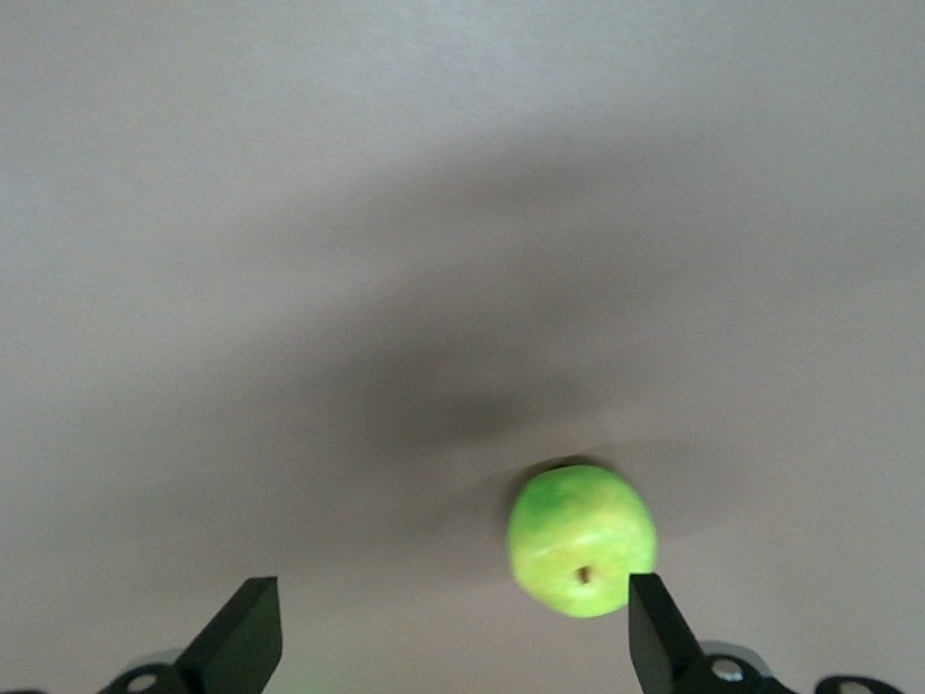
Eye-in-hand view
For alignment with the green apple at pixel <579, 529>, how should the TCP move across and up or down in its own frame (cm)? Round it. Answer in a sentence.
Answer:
In the gripper's frame, pointing the fingers straight at the green apple at pixel <579, 529> calls for a shift of 6 cm right and 4 cm down.
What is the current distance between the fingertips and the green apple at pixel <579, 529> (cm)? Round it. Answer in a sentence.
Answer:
The straight-line distance between the gripper tips and the green apple at pixel <579, 529> is 16 cm.
